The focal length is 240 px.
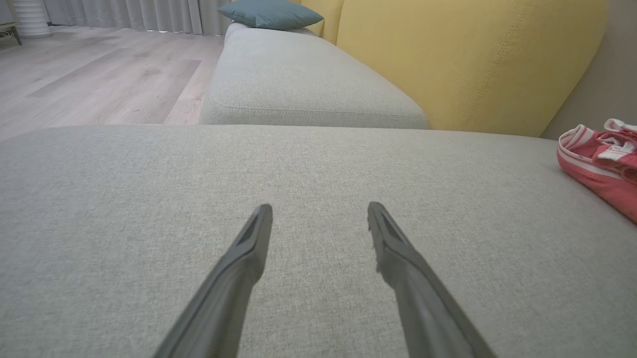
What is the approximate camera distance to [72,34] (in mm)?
2262

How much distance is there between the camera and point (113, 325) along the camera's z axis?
126mm

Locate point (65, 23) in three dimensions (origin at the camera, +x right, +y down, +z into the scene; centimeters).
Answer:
(-288.4, -190.2, 255.6)

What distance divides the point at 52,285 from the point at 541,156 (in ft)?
1.917

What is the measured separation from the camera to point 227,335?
0.205 feet

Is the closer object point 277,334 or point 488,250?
point 277,334

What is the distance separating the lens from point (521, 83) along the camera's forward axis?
0.525 m

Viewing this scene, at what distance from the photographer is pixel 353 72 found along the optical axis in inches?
28.36

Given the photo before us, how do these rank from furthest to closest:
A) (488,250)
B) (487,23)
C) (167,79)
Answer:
(167,79) → (487,23) → (488,250)

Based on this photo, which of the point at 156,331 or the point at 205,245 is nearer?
the point at 156,331

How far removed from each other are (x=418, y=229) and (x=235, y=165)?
18.6 cm

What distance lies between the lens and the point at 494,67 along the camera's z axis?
512 millimetres

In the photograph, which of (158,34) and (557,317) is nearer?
(557,317)

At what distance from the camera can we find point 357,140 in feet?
1.105

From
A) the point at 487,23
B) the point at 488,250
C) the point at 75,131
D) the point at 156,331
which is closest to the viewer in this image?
the point at 156,331

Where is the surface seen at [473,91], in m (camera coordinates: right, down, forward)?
(0.360, -0.230, 0.555)

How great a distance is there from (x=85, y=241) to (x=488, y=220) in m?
0.329

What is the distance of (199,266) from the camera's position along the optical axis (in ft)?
0.518

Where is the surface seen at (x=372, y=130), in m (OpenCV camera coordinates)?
(0.085, -0.094, 0.382)

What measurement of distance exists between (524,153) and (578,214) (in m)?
0.154

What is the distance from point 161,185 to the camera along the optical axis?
0.215m

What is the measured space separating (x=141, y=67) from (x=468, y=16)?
6.521ft

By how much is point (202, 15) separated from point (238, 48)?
279.1 cm
